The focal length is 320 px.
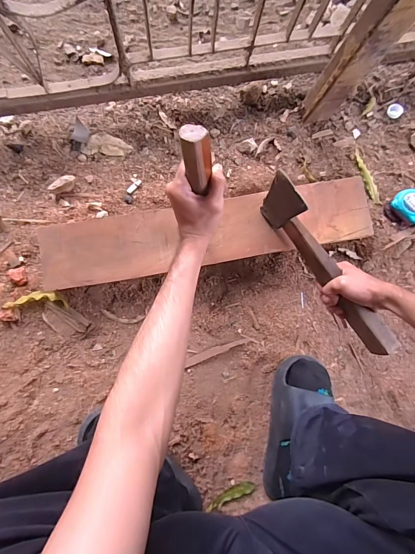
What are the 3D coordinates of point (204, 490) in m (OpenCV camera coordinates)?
(-0.005, 0.387, 0.617)

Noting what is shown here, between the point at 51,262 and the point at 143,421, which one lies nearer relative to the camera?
the point at 143,421

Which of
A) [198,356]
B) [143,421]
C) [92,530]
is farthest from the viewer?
[198,356]

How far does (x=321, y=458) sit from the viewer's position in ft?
1.51

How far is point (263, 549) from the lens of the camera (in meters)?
0.43

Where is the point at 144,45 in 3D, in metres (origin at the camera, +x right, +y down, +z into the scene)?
(-0.148, -0.544, 0.719)

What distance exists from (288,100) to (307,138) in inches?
3.76

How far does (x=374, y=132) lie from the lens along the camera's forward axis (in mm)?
678

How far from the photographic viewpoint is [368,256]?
0.64 m

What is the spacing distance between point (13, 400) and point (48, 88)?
22.14 inches

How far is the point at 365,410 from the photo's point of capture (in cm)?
65.8

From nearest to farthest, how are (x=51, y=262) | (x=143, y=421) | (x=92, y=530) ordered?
(x=92, y=530) → (x=143, y=421) → (x=51, y=262)

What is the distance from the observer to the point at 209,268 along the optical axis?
2.081 ft

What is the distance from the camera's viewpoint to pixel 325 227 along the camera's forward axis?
596 mm

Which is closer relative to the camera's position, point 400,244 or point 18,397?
point 18,397

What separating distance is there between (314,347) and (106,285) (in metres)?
0.42

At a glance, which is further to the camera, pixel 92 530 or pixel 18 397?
pixel 18 397

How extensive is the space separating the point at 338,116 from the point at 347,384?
558 mm

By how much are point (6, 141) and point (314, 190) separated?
0.62 meters

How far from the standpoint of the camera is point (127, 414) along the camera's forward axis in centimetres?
32.1

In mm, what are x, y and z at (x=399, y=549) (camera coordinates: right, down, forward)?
(179, 252, 316)

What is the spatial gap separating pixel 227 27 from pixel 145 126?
343 mm

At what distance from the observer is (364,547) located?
0.35 metres
